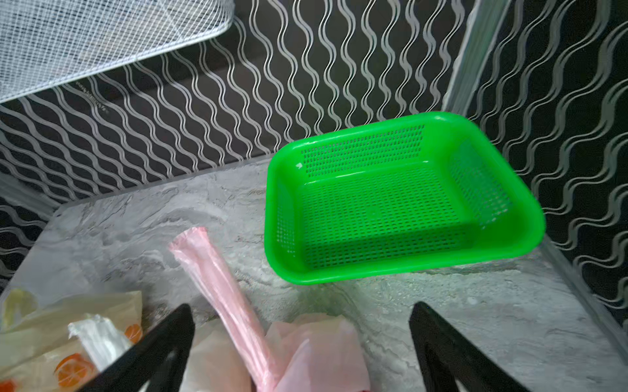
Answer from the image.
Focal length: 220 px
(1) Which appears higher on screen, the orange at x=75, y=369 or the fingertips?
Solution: the fingertips
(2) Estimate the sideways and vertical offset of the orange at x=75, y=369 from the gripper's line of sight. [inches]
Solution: 10.9 to the left; 8.2 down
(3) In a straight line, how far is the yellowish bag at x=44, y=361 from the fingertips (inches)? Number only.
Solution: 14.5
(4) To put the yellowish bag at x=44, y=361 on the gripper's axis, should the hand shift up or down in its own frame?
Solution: down
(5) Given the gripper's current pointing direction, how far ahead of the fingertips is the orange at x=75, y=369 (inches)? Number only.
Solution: 3.2
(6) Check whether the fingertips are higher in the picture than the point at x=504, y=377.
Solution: yes
